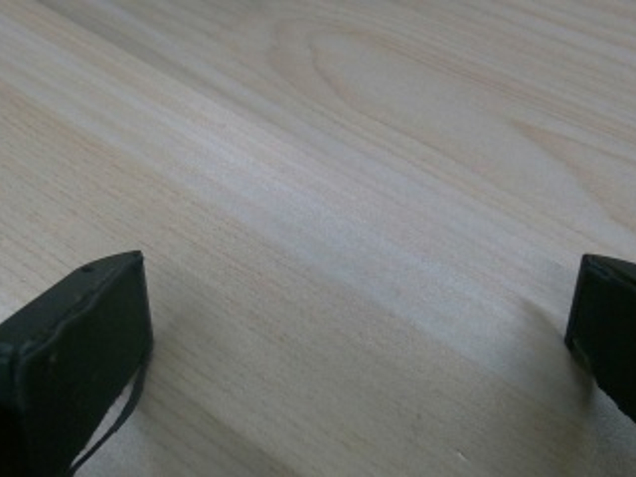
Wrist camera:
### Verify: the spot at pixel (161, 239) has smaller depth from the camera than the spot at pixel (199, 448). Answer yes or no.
No.

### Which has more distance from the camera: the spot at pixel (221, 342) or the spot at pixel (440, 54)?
The spot at pixel (440, 54).

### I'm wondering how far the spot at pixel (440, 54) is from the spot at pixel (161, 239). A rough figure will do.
104 mm.

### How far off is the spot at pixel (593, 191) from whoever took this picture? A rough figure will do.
116 mm.

